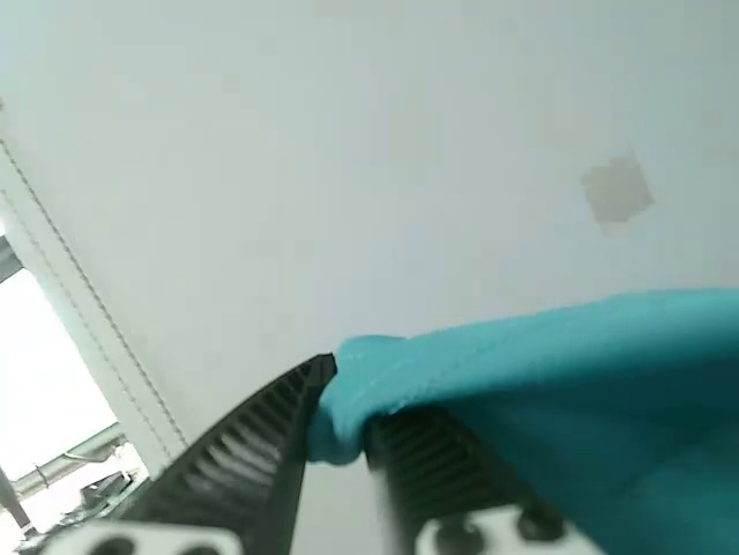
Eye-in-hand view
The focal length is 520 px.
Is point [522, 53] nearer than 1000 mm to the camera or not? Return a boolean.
true
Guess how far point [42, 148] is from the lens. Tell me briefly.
The range from the camera to point [42, 148] is 552 mm.
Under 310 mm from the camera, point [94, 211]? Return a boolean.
false
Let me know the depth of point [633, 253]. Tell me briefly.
From the lens, point [633, 253] is about 554 mm away.
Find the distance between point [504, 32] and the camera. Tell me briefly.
Point [504, 32] has a depth from the camera of 547 mm.
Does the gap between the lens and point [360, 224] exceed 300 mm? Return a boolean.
true
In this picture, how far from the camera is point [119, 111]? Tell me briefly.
Point [119, 111] appears at a camera distance of 550 mm.
